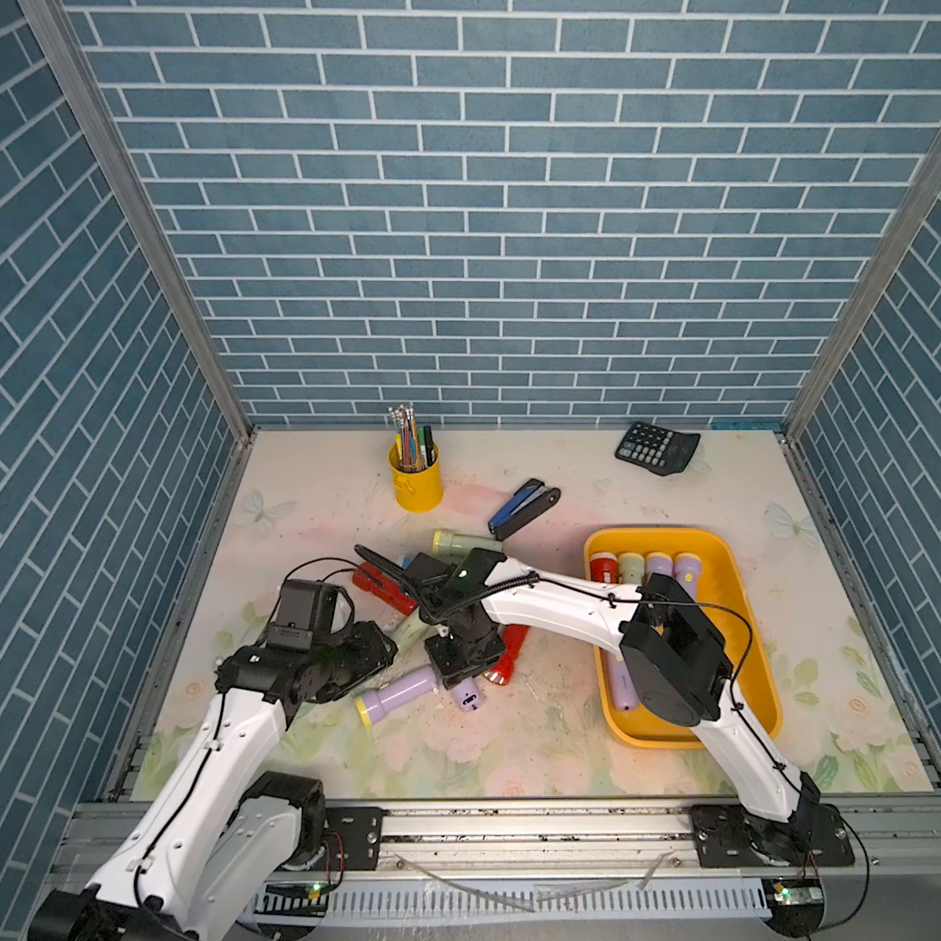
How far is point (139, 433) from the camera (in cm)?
92.5
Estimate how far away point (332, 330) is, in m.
1.091
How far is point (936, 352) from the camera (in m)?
0.879
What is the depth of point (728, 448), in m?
1.242
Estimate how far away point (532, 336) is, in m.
1.108
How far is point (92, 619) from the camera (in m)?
0.809
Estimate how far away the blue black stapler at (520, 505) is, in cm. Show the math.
Physical size ~ 14.9 cm
Edge pixels: (487, 525), (553, 485)
Size in the image = sqrt((553 - 487)**2 + (525 - 485)**2) = 77 px
Focal length ~ 580 px
Depth = focal length * physical size / size in the image = 580 * 14.9 / 77 = 112.2 cm
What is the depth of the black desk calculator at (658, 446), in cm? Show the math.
Physical size ~ 14.5 cm
Edge pixels: (627, 430), (690, 461)
Size in the image = sqrt((690 - 627)**2 + (461 - 430)**2) = 70 px
Depth = focal length * physical size / size in the image = 580 * 14.5 / 70 = 120.1 cm
